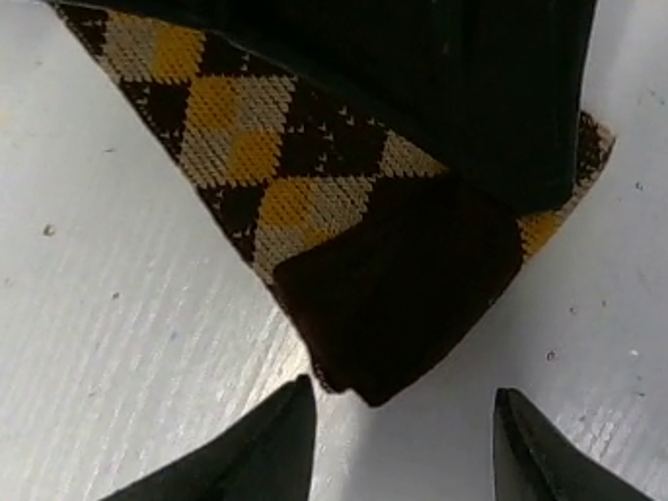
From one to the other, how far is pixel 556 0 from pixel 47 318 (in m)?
0.142

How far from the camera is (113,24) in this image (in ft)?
0.615

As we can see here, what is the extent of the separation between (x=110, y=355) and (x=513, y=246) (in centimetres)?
10.3

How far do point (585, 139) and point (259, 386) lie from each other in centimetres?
9.8

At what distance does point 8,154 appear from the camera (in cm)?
20.1

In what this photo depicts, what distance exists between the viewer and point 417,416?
0.599 feet

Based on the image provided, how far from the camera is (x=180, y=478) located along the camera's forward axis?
9.7cm

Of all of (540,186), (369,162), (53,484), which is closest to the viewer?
(540,186)

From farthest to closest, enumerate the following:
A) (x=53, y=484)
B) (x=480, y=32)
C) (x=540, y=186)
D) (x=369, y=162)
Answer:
(x=53, y=484), (x=369, y=162), (x=540, y=186), (x=480, y=32)

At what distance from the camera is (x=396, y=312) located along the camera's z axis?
0.557 feet

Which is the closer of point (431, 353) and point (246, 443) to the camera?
point (246, 443)

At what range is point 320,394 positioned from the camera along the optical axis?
0.187 m

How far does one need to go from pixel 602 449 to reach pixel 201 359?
101 mm

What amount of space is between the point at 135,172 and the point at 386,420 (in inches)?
3.39

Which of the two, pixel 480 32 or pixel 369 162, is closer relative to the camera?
pixel 480 32

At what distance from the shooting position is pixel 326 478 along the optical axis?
18.6cm

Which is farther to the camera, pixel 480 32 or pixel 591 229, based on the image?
pixel 591 229

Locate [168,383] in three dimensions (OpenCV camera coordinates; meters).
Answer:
(-0.040, 0.033, 0.193)

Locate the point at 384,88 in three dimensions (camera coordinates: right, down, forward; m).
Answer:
(0.009, -0.028, 0.138)

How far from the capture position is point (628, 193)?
0.175 metres

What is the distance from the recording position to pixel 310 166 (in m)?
0.179

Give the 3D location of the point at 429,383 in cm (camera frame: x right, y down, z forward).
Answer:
(2.3, 3.2, 18.2)

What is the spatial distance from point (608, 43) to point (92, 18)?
0.120m
